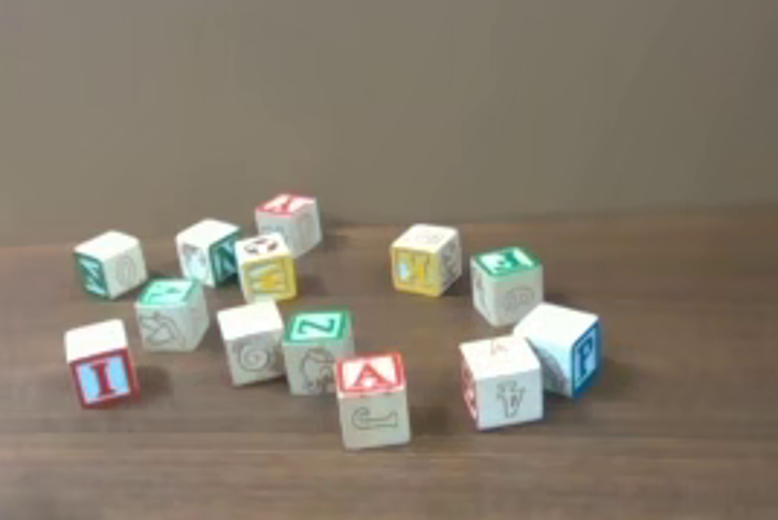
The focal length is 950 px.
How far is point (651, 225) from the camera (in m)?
0.596
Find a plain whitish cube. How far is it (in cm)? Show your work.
Location: (248, 321)
Edges: (247, 307), (262, 378)
Apparent size = sqrt((262 - 247)**2 + (378 - 307)**2) = 73 px
Physical size ~ 3.7 cm
Distance = focal length * physical size / apparent size = 950 * 3.7 / 73 = 48.2 cm
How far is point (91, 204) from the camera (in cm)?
66.8
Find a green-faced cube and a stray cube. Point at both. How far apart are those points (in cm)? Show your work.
Green-faced cube: pixel (317, 341), depth ~ 45.7 cm
Stray cube: pixel (497, 358), depth ~ 42.2 cm
Gap in the image plane ~ 8.2 cm
Depth gap = 45.7 - 42.2 = 3.5 cm
Distance = sqrt(gap in the image plane**2 + depth gap**2) = sqrt(8.2**2 + 3.5**2) = 8.9 cm
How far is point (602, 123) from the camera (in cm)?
59.3
